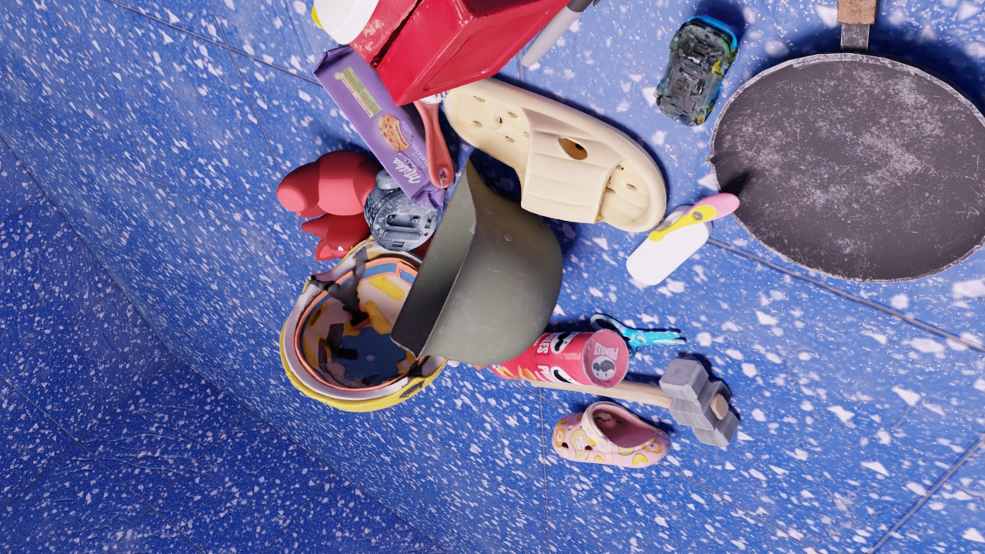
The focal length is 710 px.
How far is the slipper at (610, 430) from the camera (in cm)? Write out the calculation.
Edge pixels: (554, 427), (670, 440)
Real size across the line of sight ≈ 16.8 cm
Size in the image = √((670 - 554)² + (440 - 427)²) = 117 px
Depth = focal length × real size / size in the image = 710 × 16.8 / 117 = 101.9 cm
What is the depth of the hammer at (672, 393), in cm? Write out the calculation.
Edge pixels: (534, 381), (726, 446)
Real size across the line of sight ≈ 27.1 cm
Size in the image = √((726 - 534)² + (446 - 381)²) = 203 px
Depth = focal length × real size / size in the image = 710 × 27.1 / 203 = 94.8 cm
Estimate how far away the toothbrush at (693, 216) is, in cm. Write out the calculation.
Edge pixels: (649, 234), (739, 200)
Real size across the line of sight ≈ 8.7 cm
Size in the image = √((739 - 649)² + (234 - 200)²) = 96 px
Depth = focal length × real size / size in the image = 710 × 8.7 / 96 = 64.3 cm
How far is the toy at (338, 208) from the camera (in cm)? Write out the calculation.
Edge pixels: (286, 209), (368, 156)
Real size across the line of sight ≈ 13.6 cm
Size in the image = √((368 - 286)² + (209 - 156)²) = 98 px
Depth = focal length × real size / size in the image = 710 × 13.6 / 98 = 98.5 cm
